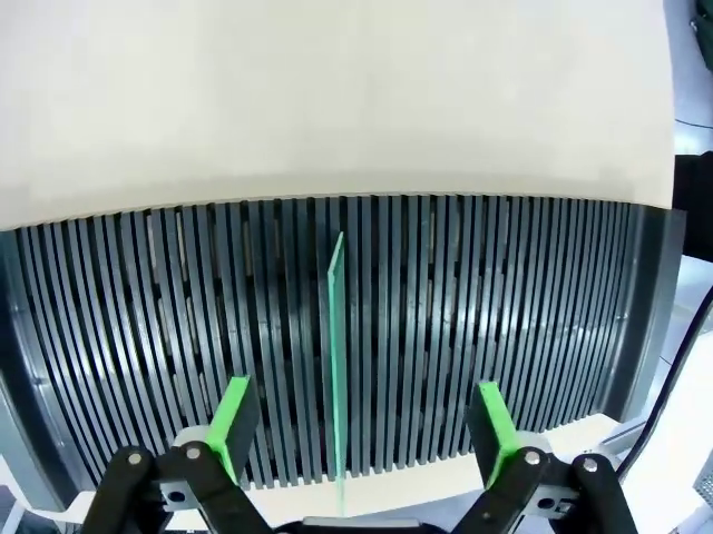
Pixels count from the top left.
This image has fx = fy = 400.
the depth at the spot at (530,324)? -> It's 239 millimetres away.
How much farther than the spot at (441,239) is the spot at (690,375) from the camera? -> The spot at (690,375) is farther by 167 millimetres.
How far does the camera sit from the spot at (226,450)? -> Looks like 99 millimetres.
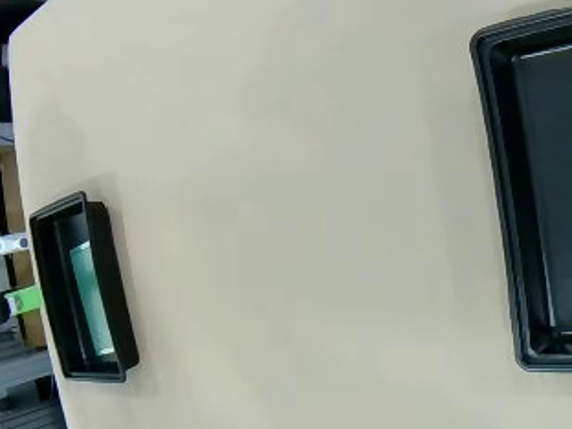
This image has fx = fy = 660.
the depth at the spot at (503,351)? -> It's 377 millimetres away.
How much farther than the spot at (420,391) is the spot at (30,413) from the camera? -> The spot at (30,413) is farther by 1835 millimetres.
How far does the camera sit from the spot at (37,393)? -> Looks like 2347 millimetres.
